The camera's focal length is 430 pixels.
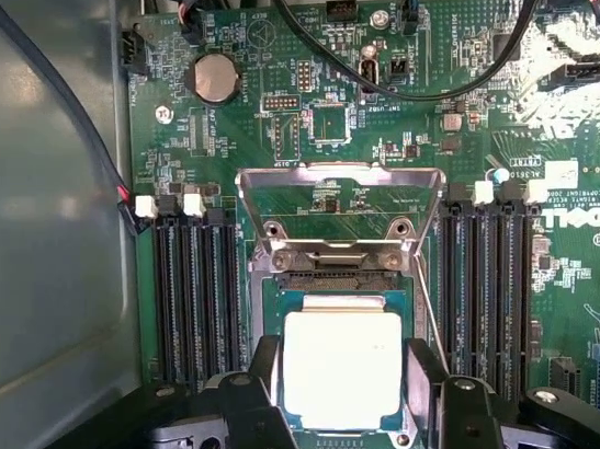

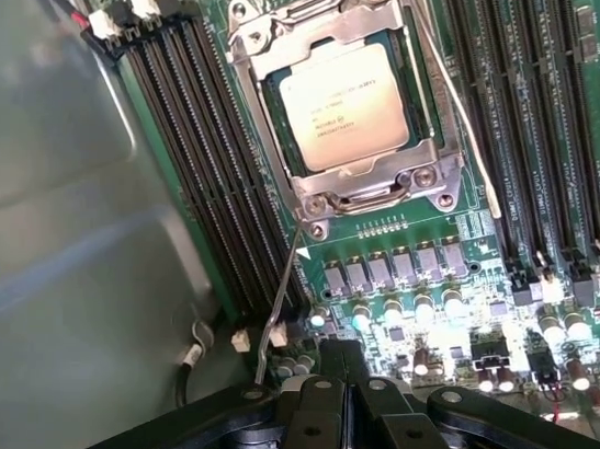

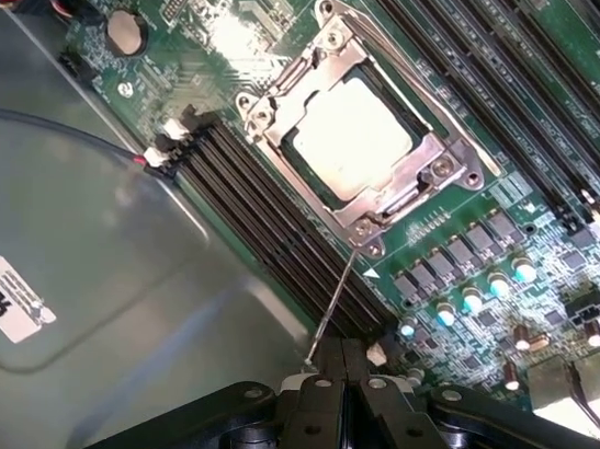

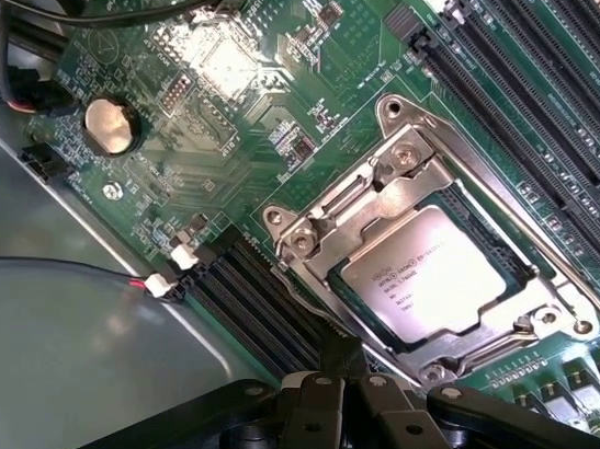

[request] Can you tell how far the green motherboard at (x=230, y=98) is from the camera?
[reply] 14.7 centimetres
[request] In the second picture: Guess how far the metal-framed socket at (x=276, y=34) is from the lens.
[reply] 16.4 centimetres
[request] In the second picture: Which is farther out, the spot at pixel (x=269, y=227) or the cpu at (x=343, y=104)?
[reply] the spot at pixel (x=269, y=227)
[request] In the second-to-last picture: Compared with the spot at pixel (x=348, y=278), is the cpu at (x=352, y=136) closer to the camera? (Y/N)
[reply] Y
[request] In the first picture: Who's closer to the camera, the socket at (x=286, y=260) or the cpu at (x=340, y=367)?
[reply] the cpu
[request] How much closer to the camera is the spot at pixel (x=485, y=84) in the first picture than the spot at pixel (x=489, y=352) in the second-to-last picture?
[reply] 2.9 centimetres
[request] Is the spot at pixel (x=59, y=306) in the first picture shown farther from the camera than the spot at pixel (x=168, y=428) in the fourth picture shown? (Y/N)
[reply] Y
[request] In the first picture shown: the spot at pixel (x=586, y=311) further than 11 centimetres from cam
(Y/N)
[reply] Y
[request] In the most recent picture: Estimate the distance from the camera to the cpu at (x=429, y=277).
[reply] 14.2 centimetres
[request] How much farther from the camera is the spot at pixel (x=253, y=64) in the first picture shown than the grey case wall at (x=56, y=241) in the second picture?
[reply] 4.2 centimetres
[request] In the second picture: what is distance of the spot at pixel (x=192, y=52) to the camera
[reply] 18.0 centimetres
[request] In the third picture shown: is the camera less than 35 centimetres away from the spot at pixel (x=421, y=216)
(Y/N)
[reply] Y
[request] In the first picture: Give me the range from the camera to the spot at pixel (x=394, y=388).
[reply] 13.8 centimetres
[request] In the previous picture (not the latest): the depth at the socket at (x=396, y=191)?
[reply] 19.0 centimetres
